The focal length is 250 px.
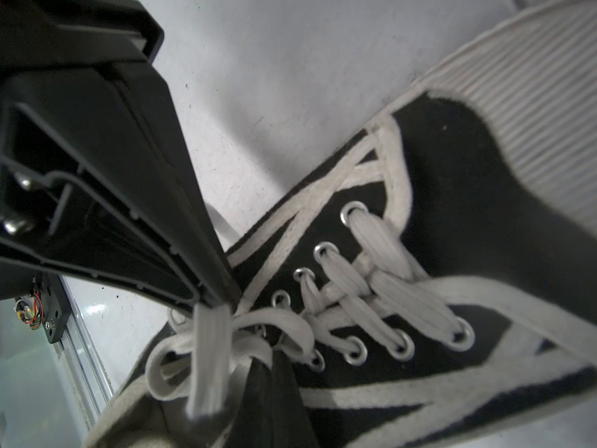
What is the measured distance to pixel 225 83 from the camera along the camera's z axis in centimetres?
16.1

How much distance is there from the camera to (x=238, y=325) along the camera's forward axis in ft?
0.290

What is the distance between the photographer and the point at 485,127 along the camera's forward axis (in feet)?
0.239

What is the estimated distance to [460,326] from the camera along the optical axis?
0.074m

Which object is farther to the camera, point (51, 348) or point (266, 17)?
point (51, 348)

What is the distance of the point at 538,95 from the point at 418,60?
0.190ft

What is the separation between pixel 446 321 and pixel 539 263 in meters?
0.025

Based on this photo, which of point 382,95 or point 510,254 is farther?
point 382,95

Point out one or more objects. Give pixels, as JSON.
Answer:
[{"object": "white lace strand", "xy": [210, 349]}]

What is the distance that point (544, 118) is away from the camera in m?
0.068

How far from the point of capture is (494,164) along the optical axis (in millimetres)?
73

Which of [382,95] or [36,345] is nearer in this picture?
[382,95]

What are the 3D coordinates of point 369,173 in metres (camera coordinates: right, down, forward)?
(0.021, -0.014, 0.080)

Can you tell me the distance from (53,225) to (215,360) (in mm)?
62

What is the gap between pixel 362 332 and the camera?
0.272ft

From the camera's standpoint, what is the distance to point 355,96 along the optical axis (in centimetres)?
12.5

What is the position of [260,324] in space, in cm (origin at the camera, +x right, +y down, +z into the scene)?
(-1.4, 3.5, 9.1)

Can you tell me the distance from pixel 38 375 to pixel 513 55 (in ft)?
1.901
